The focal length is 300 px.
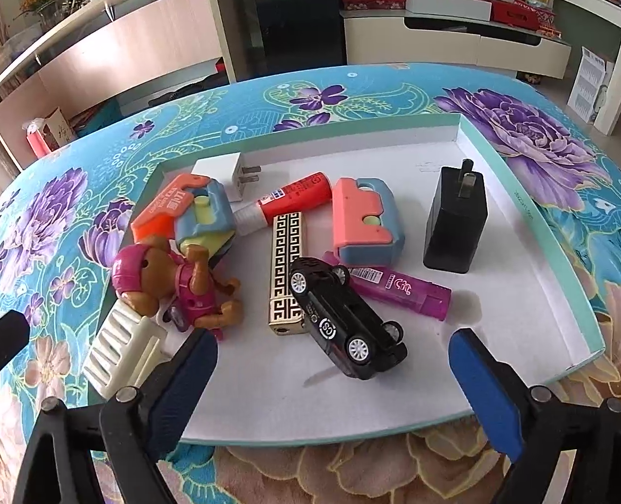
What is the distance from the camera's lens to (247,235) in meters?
0.22

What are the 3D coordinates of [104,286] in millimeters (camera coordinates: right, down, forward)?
(-177, 29, 214)

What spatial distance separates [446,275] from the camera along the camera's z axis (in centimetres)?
17.2

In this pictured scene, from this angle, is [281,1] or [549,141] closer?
[549,141]

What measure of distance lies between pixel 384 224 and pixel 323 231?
51mm

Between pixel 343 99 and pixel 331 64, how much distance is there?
3.289ft

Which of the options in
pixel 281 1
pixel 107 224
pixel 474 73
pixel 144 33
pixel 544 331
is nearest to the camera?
pixel 544 331

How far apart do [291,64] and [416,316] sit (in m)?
1.26

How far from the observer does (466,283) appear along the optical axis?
16.7cm

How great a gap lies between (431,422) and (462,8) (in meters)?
1.54

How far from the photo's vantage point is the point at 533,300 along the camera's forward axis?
0.15m

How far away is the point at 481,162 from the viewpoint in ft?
0.71

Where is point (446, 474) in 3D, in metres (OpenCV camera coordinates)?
(0.064, 0.110, 0.108)

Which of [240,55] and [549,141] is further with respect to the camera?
[240,55]

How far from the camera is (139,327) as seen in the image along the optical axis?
132mm

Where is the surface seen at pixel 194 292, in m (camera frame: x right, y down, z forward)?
(-0.062, 0.022, 0.152)

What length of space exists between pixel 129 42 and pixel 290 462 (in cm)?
164.9

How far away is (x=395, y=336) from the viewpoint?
14.8 centimetres

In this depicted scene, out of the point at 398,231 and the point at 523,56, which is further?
the point at 523,56

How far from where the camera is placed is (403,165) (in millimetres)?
238

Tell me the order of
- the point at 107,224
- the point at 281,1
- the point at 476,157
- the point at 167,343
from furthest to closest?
1. the point at 281,1
2. the point at 107,224
3. the point at 476,157
4. the point at 167,343

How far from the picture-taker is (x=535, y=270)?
0.16 m

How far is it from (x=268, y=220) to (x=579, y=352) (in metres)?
0.22
